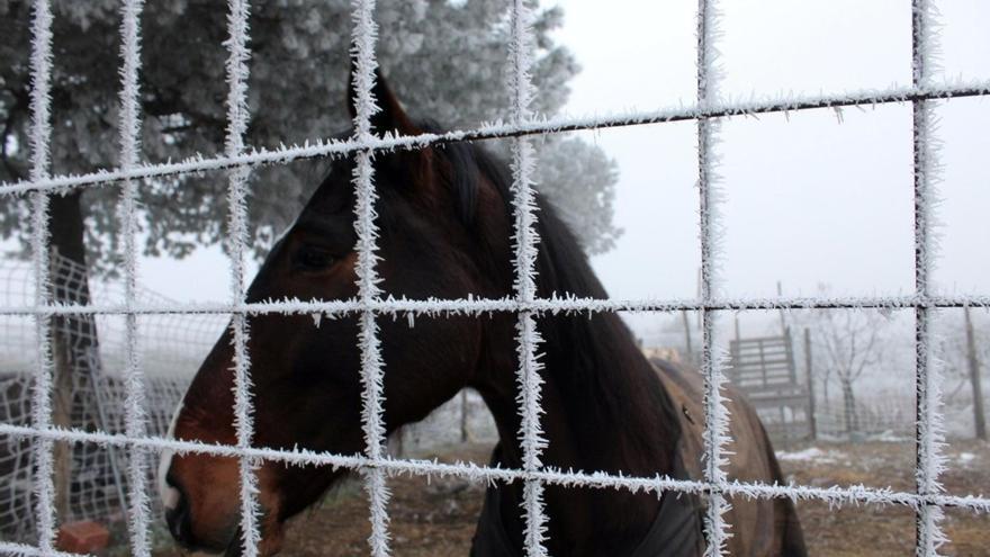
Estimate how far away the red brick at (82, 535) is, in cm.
400.0
